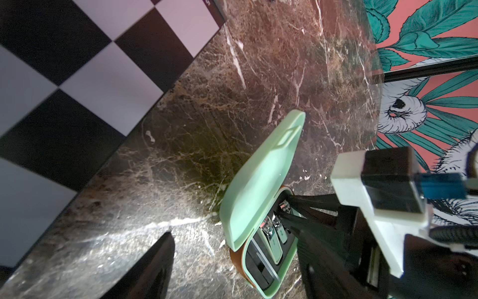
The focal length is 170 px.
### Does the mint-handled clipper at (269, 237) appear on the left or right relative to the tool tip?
To bring the tool in line with the mint-handled clipper at (269, 237), nudge it right.

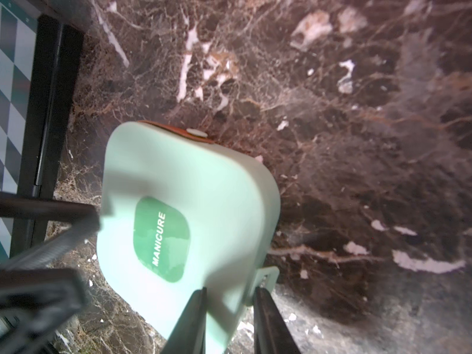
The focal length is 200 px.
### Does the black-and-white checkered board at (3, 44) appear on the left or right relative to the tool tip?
To bring the tool in line with the black-and-white checkered board at (3, 44), nudge it left.

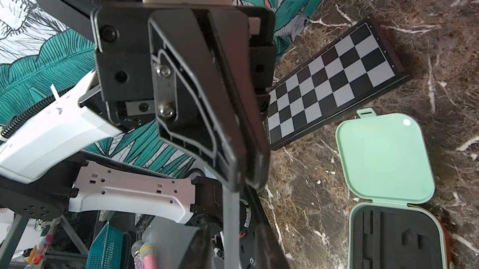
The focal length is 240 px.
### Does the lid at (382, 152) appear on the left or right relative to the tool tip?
To bring the tool in line with the lid at (382, 152), nudge it right.

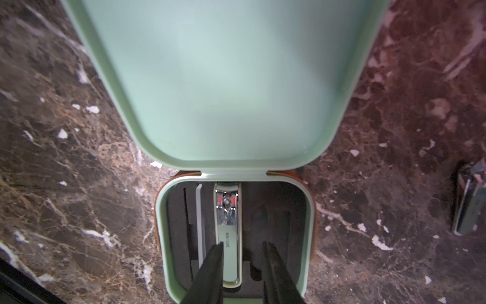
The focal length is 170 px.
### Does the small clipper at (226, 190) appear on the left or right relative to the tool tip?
To bring the tool in line with the small clipper at (226, 190), nudge it left.

